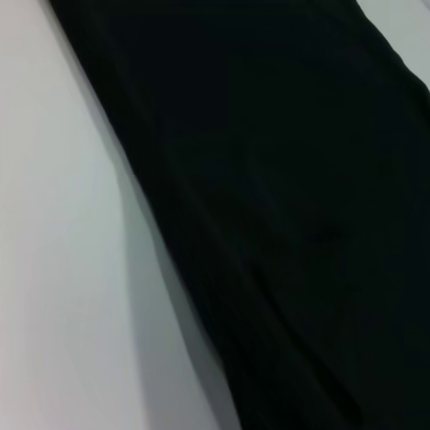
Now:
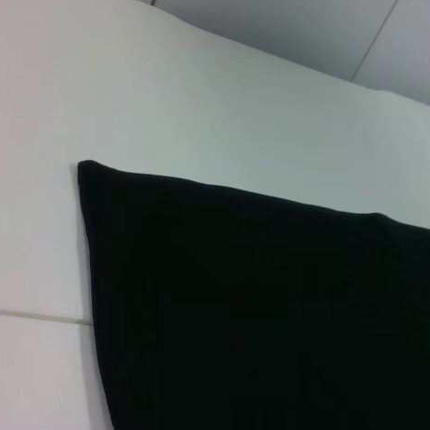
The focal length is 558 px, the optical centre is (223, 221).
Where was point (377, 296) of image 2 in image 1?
[260, 22]
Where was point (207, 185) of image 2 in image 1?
out of view
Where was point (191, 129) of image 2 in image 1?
out of view
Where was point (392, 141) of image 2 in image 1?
out of view
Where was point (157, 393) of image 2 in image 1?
[103, 22]
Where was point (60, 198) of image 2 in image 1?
out of view
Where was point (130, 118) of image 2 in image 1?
out of view
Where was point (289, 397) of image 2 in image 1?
[197, 55]
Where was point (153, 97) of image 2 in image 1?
out of view
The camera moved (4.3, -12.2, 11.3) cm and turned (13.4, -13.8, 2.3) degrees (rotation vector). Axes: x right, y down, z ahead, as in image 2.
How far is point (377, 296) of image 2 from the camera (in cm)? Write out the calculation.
Same point in image 1: (260, 22)
Lens distortion: small
Corrected for the turn = (260, 22) rotated by (-13.4, 13.8, -2.3) degrees = (389, 151)
Shift in y = 151 - 296 = -145 px
Pixels from centre = 151 - 221 = -70 px
Depth = (focal length * move down - pixels from centre * move ahead) / shift = (558 * (-12.2) - (-70) * 11.3) / (-145) = (-6807.6 - (-791)) / (-145) = -6016.6 / (-145) = 41.5 cm
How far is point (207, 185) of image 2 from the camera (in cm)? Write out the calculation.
Same point in image 1: out of view, so can't triangulate
Depth by eye ~ 44.9 cm
